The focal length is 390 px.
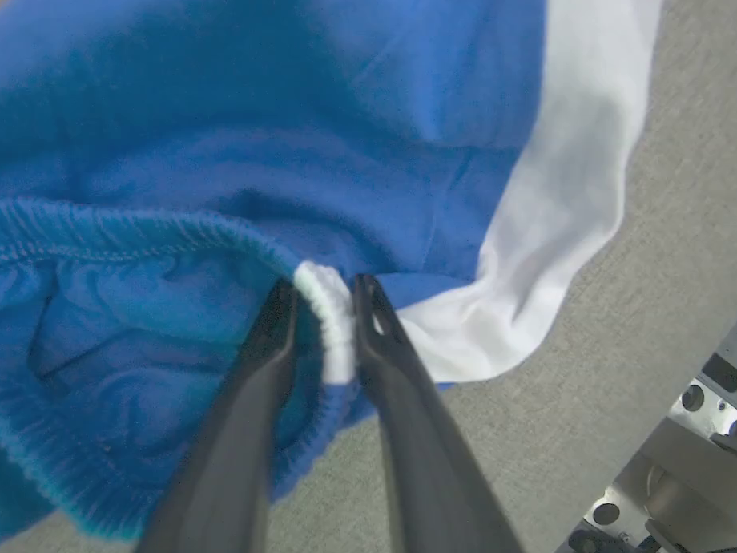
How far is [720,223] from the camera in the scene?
0.480 ft

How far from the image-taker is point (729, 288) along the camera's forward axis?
157 millimetres

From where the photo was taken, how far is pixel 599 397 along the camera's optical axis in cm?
15.3

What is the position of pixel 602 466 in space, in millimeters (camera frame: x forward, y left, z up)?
(158, -86, -71)

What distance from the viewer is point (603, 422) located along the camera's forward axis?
0.511ft

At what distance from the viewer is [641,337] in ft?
0.489

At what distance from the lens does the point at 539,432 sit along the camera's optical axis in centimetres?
14.8

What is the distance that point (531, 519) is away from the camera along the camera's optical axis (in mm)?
164

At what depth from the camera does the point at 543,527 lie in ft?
0.553

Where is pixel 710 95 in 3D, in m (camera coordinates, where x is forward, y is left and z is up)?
(0.133, -0.109, 0.058)

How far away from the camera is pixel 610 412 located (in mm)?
155

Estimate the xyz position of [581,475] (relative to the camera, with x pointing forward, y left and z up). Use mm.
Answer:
(160, -80, -75)
